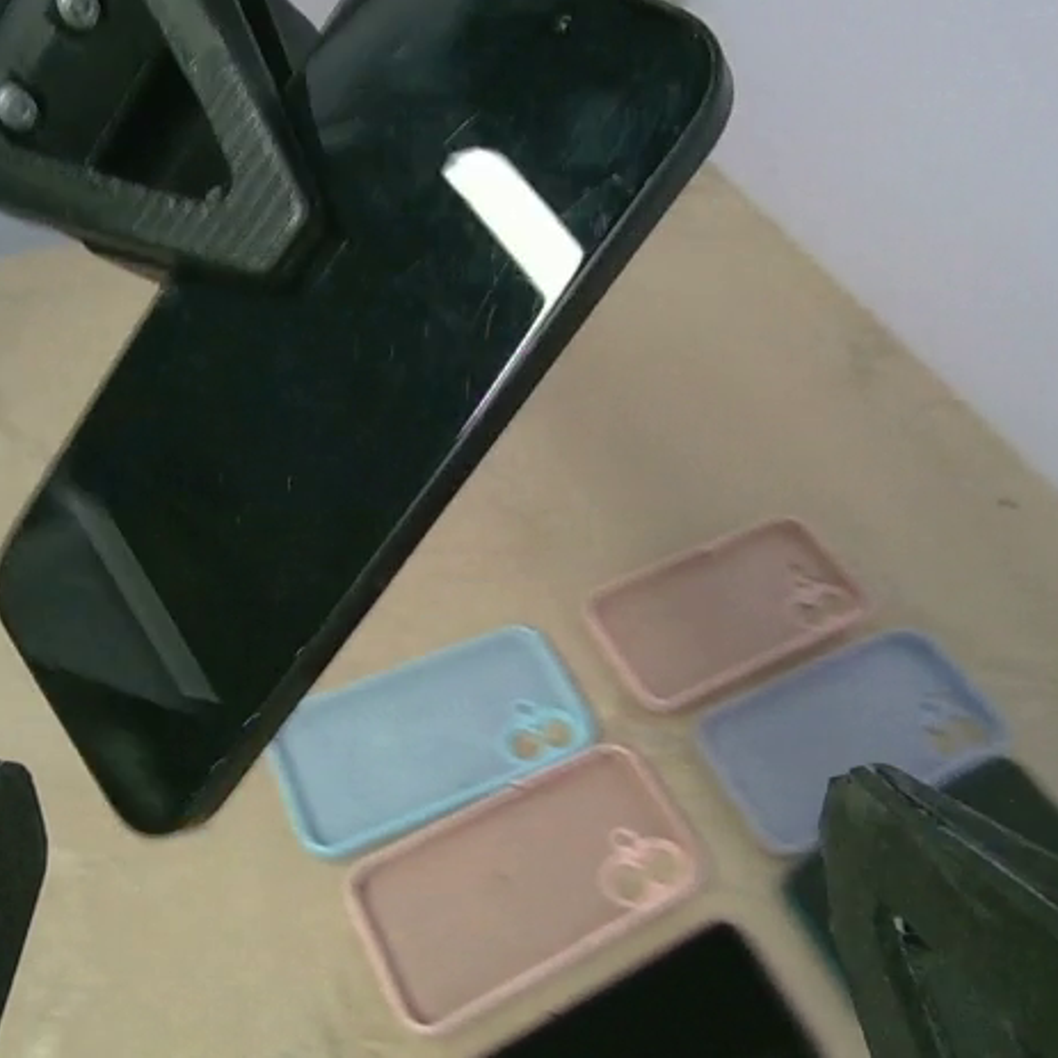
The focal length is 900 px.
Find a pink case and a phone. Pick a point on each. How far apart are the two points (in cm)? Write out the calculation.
Pink case: at (499, 896), depth ≈ 39.6 cm
Phone: at (508, 119), depth ≈ 12.7 cm
Difference across the image ≈ 23.0 cm
Depth difference = 39.6 − 12.7 = 26.9 cm
Total distance = √(difference across the image² + depth difference²) = √(23.0² + 26.9²) = 35.4 cm
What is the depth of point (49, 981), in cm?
37.1
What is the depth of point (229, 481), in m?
0.14
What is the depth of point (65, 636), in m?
0.16
